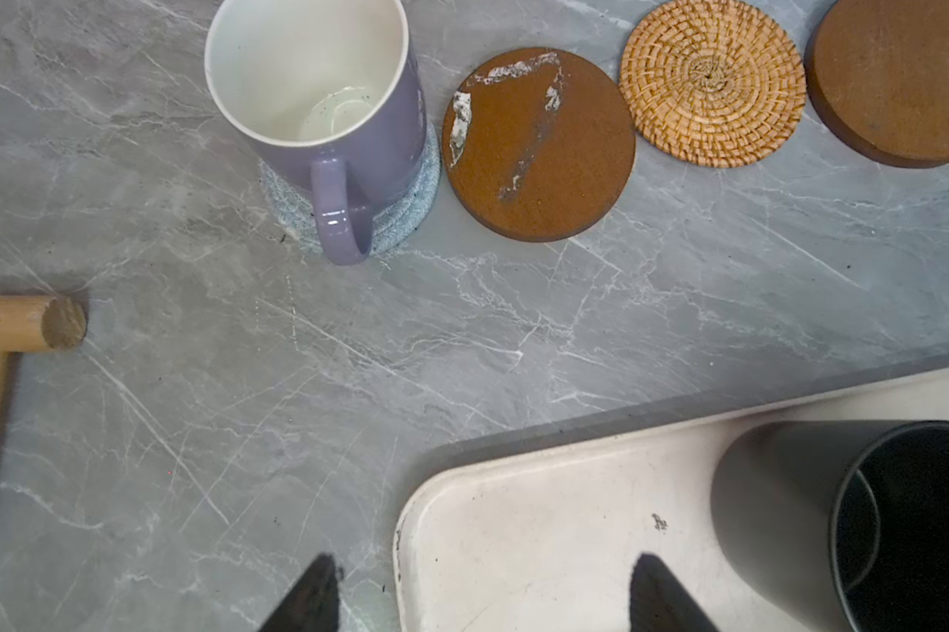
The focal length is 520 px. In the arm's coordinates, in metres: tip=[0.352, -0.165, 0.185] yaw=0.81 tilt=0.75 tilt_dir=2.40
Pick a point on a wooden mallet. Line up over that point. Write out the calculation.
Wooden mallet: pixel (0, 325)
Where the gripper would land: (495, 500)
Error right in the picture ≈ -0.252 m
Error up in the picture ≈ 0.080 m
Picture right, in the arm's axes = (cos(yaw), sin(yaw)) = (cos(0.81), sin(0.81)) = (0.689, 0.724)
Picture up, in the arm's axes = (-sin(yaw), cos(yaw)) = (-0.724, 0.689)
Move = error right × picture right + error up × picture up = -0.252 × (0.689, 0.724) + 0.080 × (-0.724, 0.689) = (-0.232, -0.127) m
Goal = tip + move = (0.352, -0.165) + (-0.232, -0.127) = (0.120, -0.292) m
Length of the move = √((-0.232)² + (-0.127)²) = 0.264 m
Already lined up (within 0.02 m)? 0.264 ≥ 0.02, so no
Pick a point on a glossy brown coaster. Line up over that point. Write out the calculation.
Glossy brown coaster: pixel (537, 143)
Where the gripper would land: (495, 500)
Error right in the picture ≈ 0.025 m
Error up in the picture ≈ 0.178 m
Picture right, in the arm's axes = (cos(yaw), sin(yaw)) = (cos(0.81), sin(0.81)) = (0.689, 0.724)
Picture up, in the arm's axes = (-sin(yaw), cos(yaw)) = (-0.724, 0.689)
Move = error right × picture right + error up × picture up = 0.025 × (0.689, 0.724) + 0.178 × (-0.724, 0.689) = (-0.112, 0.141) m
Goal = tip + move = (0.352, -0.165) + (-0.112, 0.141) = (0.240, -0.024) m
Length of the move = √((-0.112)² + 0.141²) = 0.180 m
Already lined up (within 0.02 m)? 0.180 ≥ 0.02, so no
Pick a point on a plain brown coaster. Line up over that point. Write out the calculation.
Plain brown coaster: pixel (911, 69)
Where the gripper would land: (495, 500)
Error right in the picture ≈ 0.237 m
Error up in the picture ≈ 0.215 m
Picture right, in the arm's axes = (cos(yaw), sin(yaw)) = (cos(0.81), sin(0.81)) = (0.689, 0.724)
Picture up, in the arm's axes = (-sin(yaw), cos(yaw)) = (-0.724, 0.689)
Move = error right × picture right + error up × picture up = 0.237 × (0.689, 0.724) + 0.215 × (-0.724, 0.689) = (0.008, 0.320) m
Goal = tip + move = (0.352, -0.165) + (0.008, 0.320) = (0.360, 0.155) m
Length of the move = √(0.008² + 0.320²) = 0.320 m
Already lined up (within 0.02 m)? 0.320 ≥ 0.02, so no
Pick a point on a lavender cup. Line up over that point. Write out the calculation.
Lavender cup: pixel (307, 57)
Where the gripper would land: (495, 500)
Error right in the picture ≈ -0.095 m
Error up in the picture ≈ 0.206 m
Picture right, in the arm's axes = (cos(yaw), sin(yaw)) = (cos(0.81), sin(0.81)) = (0.689, 0.724)
Picture up, in the arm's axes = (-sin(yaw), cos(yaw)) = (-0.724, 0.689)
Move = error right × picture right + error up × picture up = -0.095 × (0.689, 0.724) + 0.206 × (-0.724, 0.689) = (-0.215, 0.073) m
Goal = tip + move = (0.352, -0.165) + (-0.215, 0.073) = (0.137, -0.092) m
Length of the move = √((-0.215)² + 0.073²) = 0.227 m
Already lined up (within 0.02 m)? 0.227 ≥ 0.02, so no
